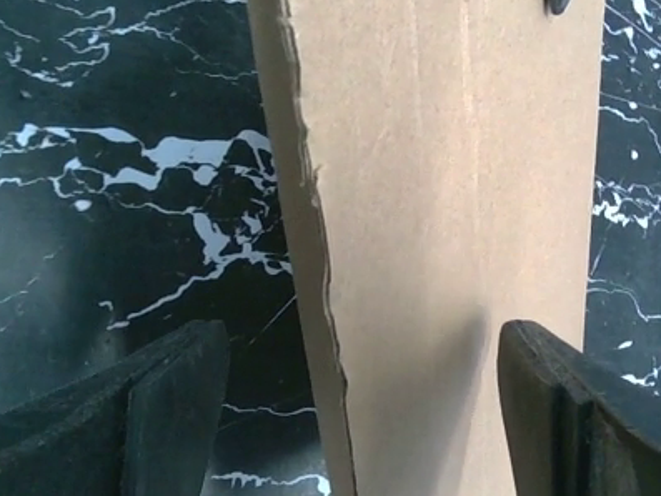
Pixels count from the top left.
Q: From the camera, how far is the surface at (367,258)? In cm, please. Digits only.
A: 11.0
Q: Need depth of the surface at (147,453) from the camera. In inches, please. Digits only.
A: 4.1
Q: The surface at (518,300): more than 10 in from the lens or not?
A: no
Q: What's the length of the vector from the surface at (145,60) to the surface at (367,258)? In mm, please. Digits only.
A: 165
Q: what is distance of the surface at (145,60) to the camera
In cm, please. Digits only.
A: 24.2
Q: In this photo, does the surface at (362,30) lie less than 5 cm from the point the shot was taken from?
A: no
